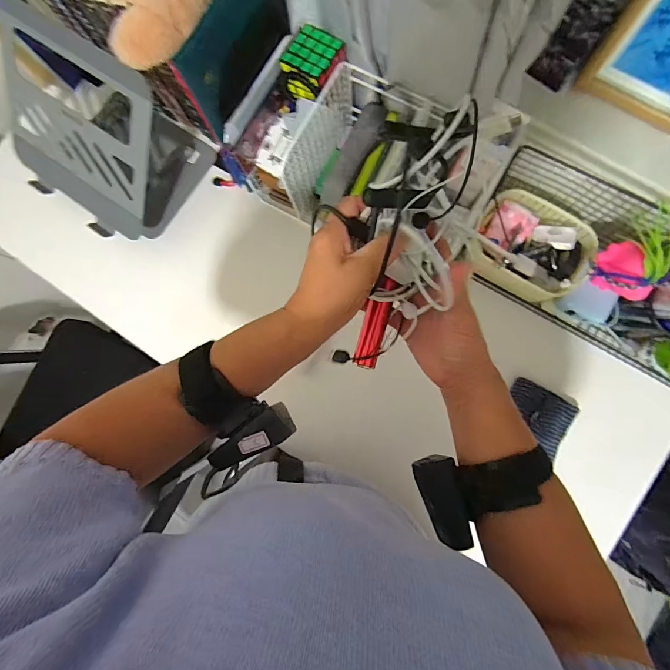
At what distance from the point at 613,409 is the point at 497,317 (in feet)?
0.727

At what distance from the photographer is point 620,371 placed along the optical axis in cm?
55.4

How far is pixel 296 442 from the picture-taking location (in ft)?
1.887

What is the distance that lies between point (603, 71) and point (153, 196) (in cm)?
62.4

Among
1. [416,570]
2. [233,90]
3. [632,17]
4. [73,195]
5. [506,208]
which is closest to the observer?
[416,570]

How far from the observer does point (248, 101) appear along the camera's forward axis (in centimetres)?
45.9

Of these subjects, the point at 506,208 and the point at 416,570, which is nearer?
the point at 416,570

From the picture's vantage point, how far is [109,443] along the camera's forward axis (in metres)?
0.274

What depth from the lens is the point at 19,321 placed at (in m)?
1.028

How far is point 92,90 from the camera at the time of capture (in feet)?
2.208

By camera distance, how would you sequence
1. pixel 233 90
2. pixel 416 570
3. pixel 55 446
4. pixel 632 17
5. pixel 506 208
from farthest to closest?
pixel 506 208
pixel 233 90
pixel 632 17
pixel 55 446
pixel 416 570

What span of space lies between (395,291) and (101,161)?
0.490 metres

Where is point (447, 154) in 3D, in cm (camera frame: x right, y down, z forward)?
(8.7, -13.9, 28.7)

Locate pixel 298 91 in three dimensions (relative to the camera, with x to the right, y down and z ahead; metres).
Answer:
(-0.048, -0.318, 0.487)

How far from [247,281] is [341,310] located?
0.393 meters

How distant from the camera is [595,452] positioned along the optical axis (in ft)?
1.849

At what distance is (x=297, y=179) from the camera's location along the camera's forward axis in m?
0.508

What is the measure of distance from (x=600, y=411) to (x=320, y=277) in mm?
529

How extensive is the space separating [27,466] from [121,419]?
6.1 cm

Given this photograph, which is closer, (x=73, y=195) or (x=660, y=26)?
(x=660, y=26)

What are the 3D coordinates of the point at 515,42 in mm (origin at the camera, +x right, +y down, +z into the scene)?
(145, -234, 297)

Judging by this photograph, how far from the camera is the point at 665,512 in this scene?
3.090 ft

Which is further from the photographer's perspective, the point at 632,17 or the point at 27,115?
the point at 27,115
